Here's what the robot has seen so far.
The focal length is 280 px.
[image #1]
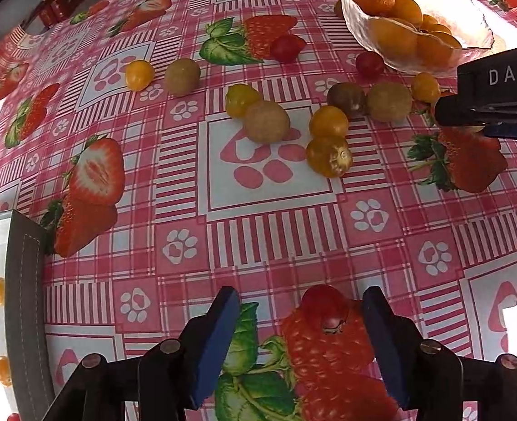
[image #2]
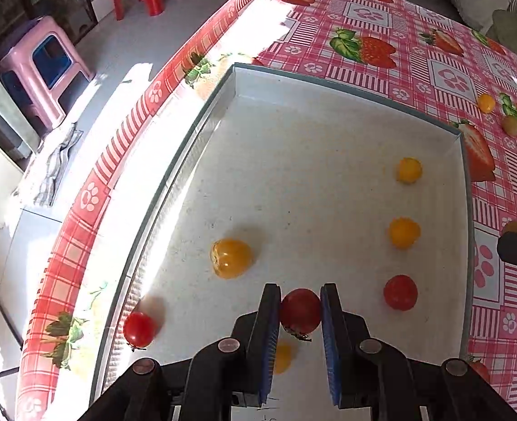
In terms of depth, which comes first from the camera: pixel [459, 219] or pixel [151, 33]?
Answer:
I'd say pixel [459, 219].
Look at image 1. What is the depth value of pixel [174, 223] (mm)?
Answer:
144 millimetres from the camera.
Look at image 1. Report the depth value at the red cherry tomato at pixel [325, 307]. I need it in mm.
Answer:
It's roughly 106 millimetres from the lens.
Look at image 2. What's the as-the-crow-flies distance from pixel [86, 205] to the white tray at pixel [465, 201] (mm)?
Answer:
Best guess: 260 millimetres.
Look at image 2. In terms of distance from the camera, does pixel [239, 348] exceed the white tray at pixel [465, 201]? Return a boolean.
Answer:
False
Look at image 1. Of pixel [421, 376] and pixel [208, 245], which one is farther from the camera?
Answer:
Pixel [208, 245] is more distant.
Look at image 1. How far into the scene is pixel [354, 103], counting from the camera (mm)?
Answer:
The depth is 142 millimetres.
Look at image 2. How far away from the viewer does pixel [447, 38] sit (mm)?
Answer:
I'd say 318 millimetres.
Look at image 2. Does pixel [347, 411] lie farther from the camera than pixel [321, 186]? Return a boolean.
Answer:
False
